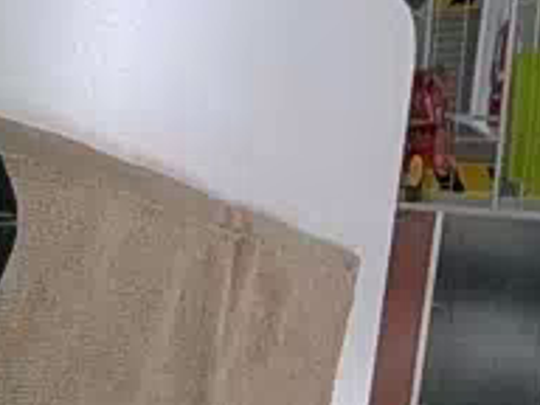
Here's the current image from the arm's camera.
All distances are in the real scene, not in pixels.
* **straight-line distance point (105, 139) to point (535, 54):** 131.9 cm
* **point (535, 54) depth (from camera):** 137.4 cm
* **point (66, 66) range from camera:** 24.0 cm
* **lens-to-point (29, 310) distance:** 22.9 cm
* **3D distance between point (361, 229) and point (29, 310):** 28.8 cm
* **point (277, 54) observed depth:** 36.0 cm
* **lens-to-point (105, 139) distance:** 25.9 cm
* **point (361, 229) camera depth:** 46.7 cm
